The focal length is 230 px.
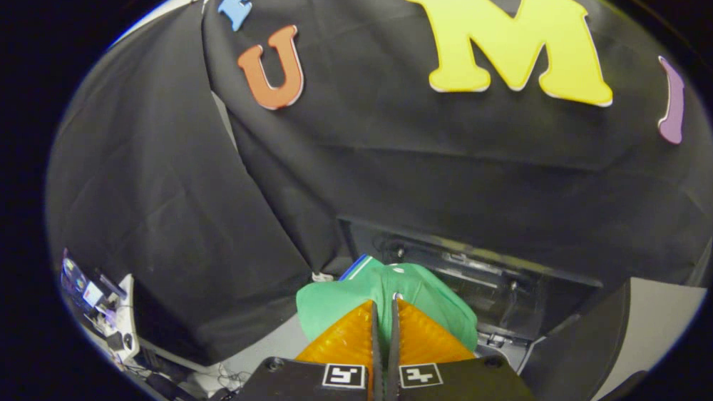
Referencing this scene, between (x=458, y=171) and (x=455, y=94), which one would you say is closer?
(x=455, y=94)

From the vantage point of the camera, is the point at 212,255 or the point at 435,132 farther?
the point at 212,255

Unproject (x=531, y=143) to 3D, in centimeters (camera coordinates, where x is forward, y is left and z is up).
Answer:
(35.0, -34.6, 14.1)

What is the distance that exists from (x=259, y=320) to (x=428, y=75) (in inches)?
60.34

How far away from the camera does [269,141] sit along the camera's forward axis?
2.286 ft

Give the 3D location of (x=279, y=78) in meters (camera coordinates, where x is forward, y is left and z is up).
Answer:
(0.532, 0.231, 0.391)

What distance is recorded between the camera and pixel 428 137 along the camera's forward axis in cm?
47.9

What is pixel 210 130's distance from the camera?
636 millimetres

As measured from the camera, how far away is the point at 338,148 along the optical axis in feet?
2.079

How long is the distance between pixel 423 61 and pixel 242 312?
148.0cm

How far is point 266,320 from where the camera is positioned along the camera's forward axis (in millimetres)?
1147

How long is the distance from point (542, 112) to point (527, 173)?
0.165 meters

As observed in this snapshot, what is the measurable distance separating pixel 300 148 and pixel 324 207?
26.9 centimetres

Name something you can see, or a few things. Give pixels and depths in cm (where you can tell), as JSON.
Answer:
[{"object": "dark panel", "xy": [585, 350]}, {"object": "green garment", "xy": [381, 287]}, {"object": "black cloth wall", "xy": [381, 164], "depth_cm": 59.8}, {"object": "dark washing machine", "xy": [488, 287]}]

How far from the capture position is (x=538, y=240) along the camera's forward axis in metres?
0.455

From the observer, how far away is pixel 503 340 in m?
0.247

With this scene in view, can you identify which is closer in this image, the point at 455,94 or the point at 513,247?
the point at 455,94

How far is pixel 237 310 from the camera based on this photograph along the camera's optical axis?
1.025 m
